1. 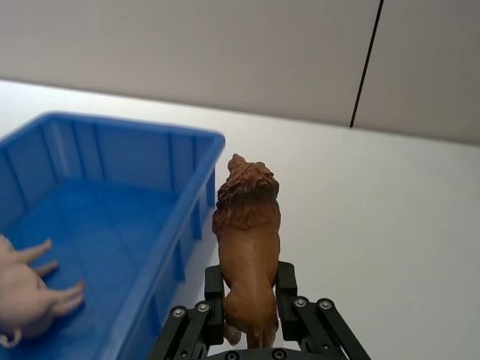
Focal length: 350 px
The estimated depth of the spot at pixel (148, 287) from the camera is 18 centimeters.
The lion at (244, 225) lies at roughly 17 centimeters from the camera.
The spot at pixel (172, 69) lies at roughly 53 centimeters from the camera.
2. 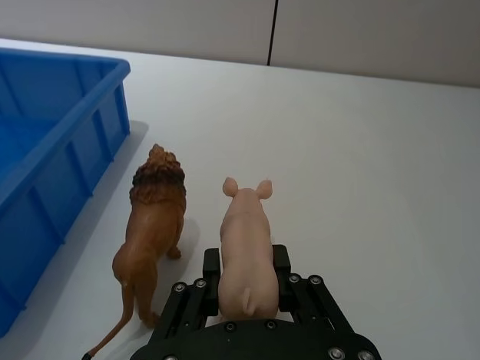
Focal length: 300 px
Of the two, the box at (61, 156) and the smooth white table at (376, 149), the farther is the smooth white table.
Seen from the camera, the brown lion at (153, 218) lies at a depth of 17 centimeters.
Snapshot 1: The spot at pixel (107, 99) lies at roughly 55 centimeters from the camera.
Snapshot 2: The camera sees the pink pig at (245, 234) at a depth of 16 centimeters.
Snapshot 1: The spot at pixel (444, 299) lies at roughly 27 centimeters from the camera.
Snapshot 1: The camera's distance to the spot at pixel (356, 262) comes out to 30 centimeters.
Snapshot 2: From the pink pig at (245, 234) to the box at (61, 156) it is 13 centimeters.
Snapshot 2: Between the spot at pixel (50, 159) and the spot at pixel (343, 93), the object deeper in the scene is the spot at pixel (343, 93).
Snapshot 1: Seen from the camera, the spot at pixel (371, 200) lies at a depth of 38 centimeters.
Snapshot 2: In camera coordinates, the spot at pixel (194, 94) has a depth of 40 centimeters.
